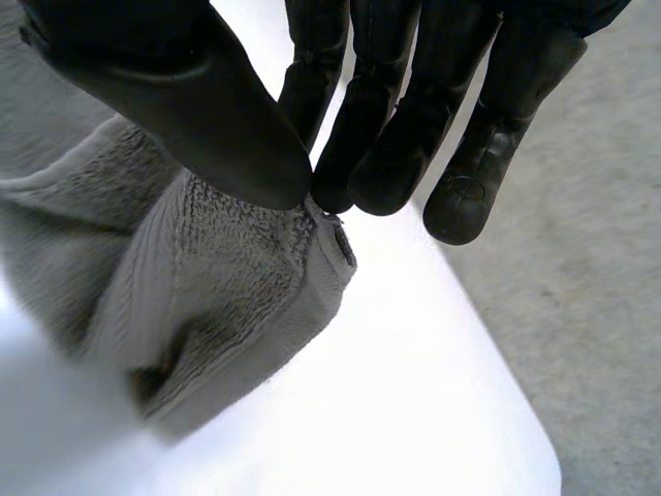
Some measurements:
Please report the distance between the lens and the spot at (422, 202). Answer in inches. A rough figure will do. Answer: 26 inches
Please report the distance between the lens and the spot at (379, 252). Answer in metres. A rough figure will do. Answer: 0.51 metres
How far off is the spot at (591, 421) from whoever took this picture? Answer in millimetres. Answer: 584 millimetres
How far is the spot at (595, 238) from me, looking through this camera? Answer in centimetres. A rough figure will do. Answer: 55 centimetres
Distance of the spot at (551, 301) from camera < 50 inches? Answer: Yes
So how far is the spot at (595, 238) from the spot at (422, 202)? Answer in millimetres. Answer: 246 millimetres
